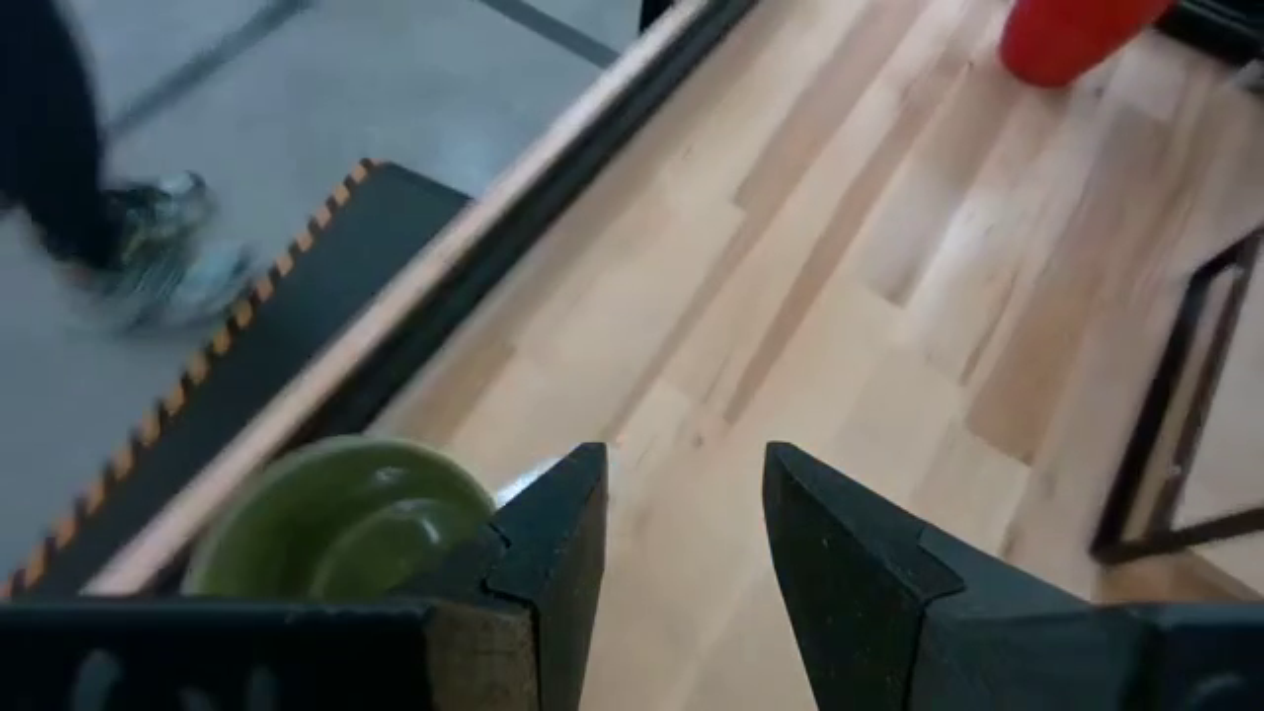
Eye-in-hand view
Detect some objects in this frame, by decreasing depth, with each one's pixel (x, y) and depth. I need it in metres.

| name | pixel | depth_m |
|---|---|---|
| black floor mat | [380, 218] | 1.315 |
| gray sneaker | [164, 277] | 1.239 |
| black metal frame | [429, 324] | 0.314 |
| black metal frame | [1106, 546] | 0.296 |
| green bowl | [338, 518] | 0.250 |

